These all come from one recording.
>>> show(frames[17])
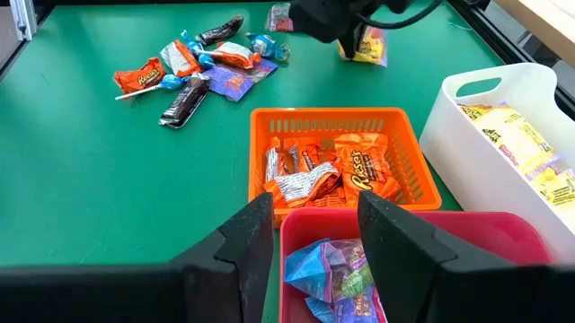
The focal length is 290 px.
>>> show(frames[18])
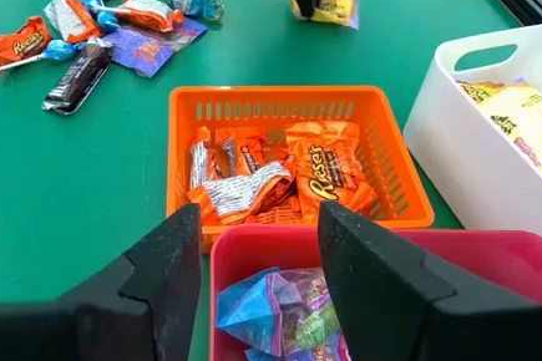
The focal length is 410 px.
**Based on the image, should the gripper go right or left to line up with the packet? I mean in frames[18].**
left

